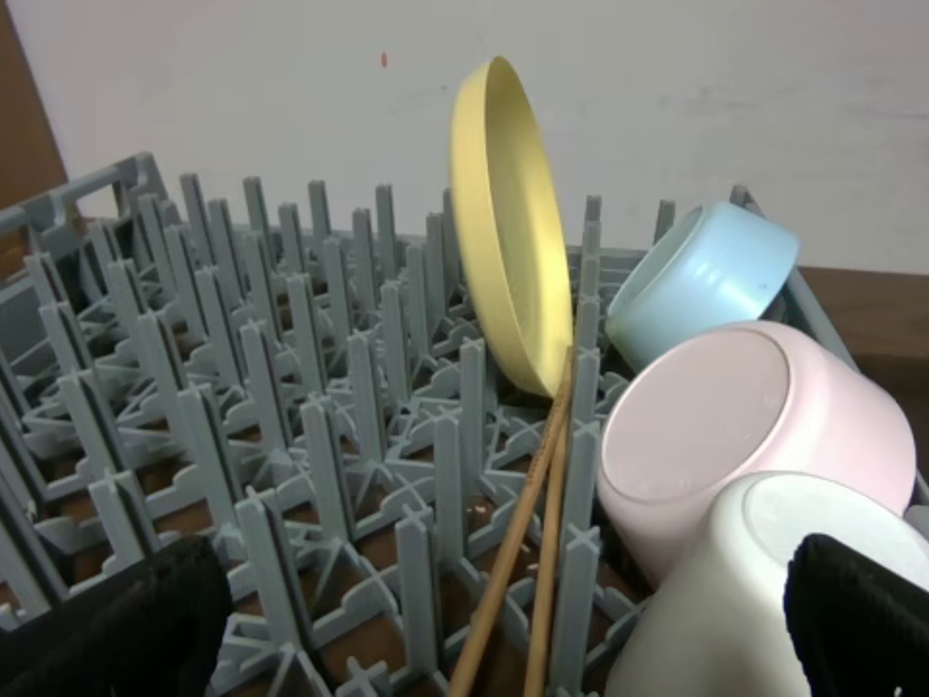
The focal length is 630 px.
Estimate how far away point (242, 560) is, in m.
0.28
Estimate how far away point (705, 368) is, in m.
0.25
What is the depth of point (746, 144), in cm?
54.8
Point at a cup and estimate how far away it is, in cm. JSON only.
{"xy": [707, 281], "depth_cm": 30.7}
